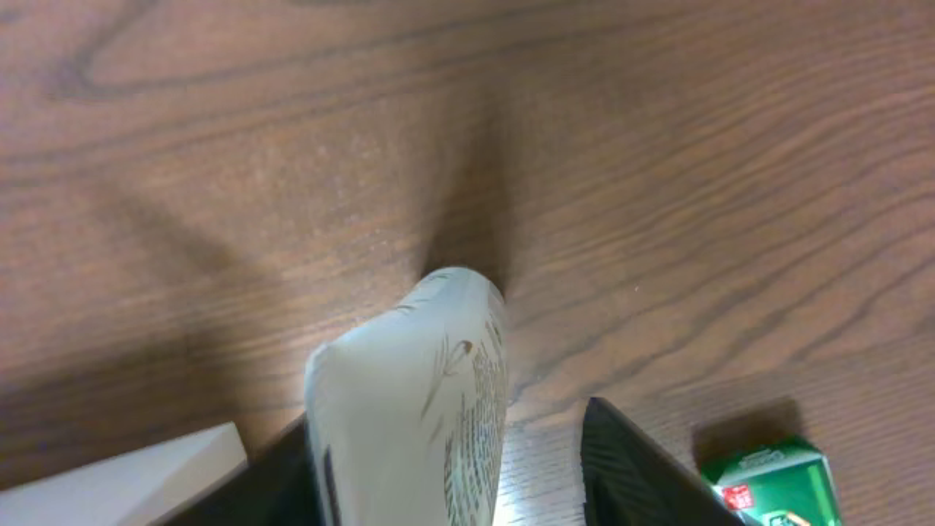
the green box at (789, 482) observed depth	226 millimeters
